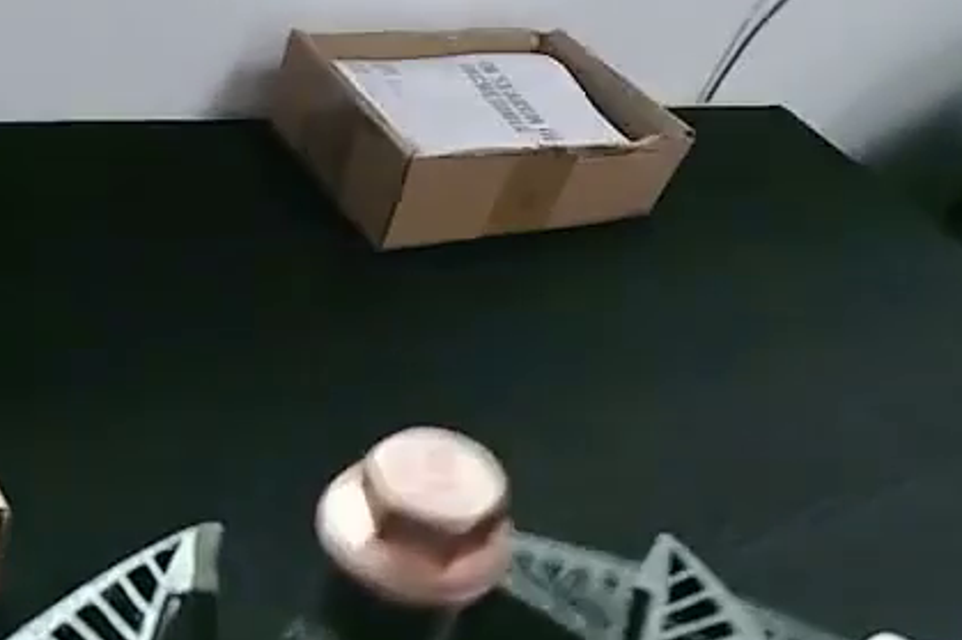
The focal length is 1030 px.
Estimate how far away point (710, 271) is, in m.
0.532
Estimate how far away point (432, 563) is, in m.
0.110
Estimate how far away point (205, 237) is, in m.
0.502
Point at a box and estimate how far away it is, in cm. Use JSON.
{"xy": [407, 198], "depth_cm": 48.5}
